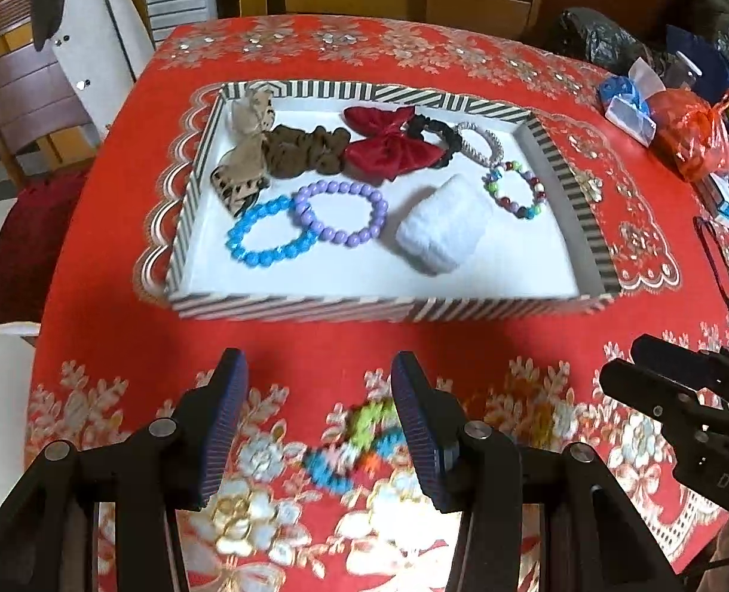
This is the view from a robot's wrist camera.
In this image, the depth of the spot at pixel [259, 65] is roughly 37.0 centimetres.
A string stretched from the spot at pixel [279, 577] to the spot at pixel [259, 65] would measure 49.5 centimetres.
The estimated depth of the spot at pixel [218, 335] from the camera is 21.9 centimetres.
